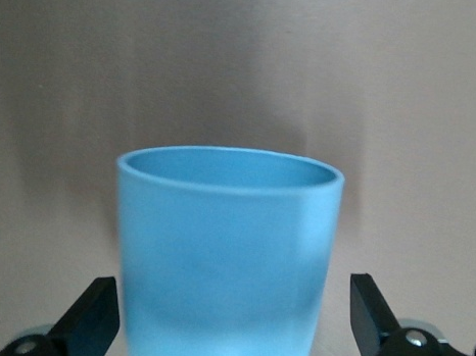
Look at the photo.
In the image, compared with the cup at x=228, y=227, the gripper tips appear lower.
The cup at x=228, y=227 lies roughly 5.5 cm from the fingertips.
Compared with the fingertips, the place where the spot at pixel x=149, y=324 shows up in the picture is lower.
